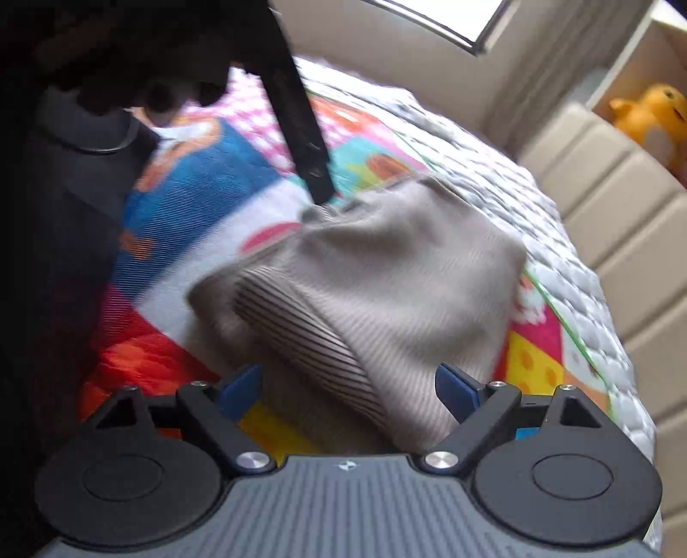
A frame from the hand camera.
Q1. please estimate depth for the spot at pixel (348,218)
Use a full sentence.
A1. Looking through the camera, the spot at pixel (348,218) is about 254 mm away.

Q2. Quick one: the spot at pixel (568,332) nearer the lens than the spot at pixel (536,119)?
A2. Yep

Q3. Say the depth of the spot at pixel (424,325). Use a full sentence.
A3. The camera is separated from the spot at pixel (424,325) by 221 mm.

